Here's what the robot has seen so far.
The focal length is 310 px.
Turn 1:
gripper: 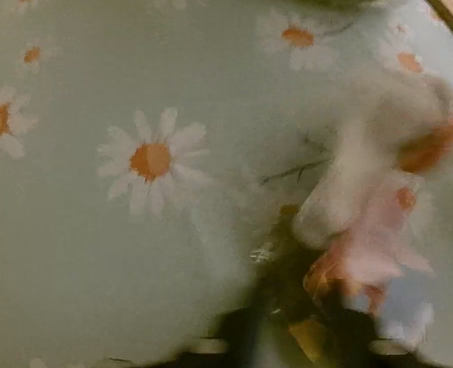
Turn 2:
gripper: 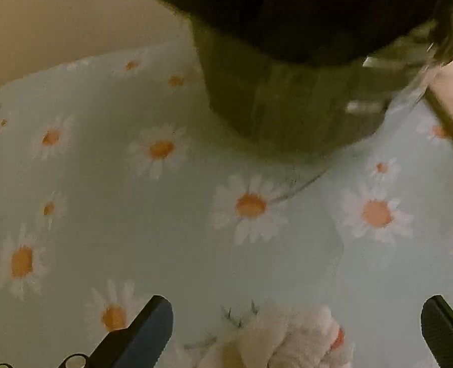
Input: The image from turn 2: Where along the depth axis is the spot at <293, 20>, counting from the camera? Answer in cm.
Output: Somewhere near 13.8 centimetres.
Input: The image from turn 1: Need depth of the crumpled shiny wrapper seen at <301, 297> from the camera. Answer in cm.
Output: Approximately 12.7 centimetres.
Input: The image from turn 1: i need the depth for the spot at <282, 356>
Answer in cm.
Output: That's 11.5 centimetres.
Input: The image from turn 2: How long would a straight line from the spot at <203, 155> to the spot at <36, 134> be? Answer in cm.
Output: About 19.8 centimetres.
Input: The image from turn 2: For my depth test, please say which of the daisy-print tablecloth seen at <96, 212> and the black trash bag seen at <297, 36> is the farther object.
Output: It's the daisy-print tablecloth.
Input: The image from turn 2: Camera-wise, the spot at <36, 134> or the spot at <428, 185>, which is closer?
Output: The closer one is the spot at <428, 185>.
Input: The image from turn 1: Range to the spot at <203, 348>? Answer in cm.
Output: The depth is 8.5 centimetres.
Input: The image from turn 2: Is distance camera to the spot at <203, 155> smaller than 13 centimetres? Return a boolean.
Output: False
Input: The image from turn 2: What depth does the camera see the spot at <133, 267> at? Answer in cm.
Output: Estimated at 21.2 centimetres.
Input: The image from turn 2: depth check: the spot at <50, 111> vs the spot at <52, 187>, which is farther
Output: The farther one is the spot at <50, 111>.
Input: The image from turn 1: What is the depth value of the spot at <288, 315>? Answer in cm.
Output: The depth is 12.3 centimetres.
